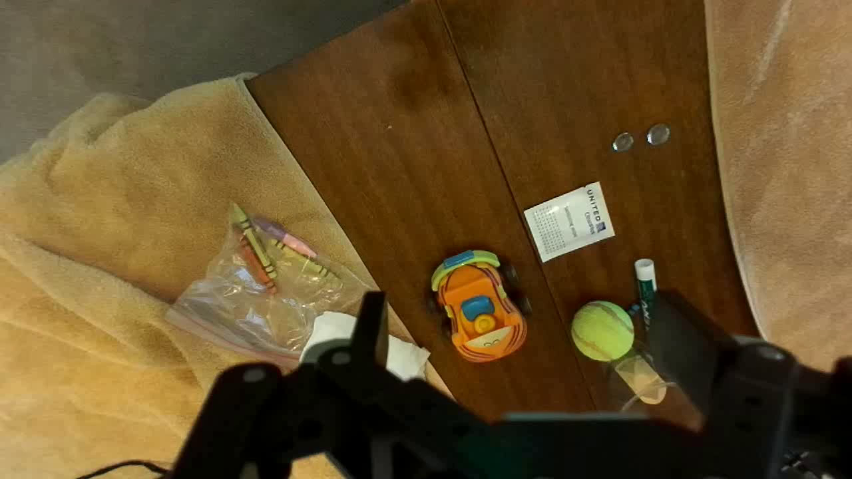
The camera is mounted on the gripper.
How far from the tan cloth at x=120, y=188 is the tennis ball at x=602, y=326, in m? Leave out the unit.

0.500

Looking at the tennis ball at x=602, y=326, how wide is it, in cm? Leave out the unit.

6.1

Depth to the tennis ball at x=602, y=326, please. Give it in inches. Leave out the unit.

19.8

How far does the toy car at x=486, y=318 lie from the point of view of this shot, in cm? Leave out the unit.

49.0

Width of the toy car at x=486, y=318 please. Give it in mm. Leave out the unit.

64

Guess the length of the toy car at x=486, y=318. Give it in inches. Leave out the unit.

4.6

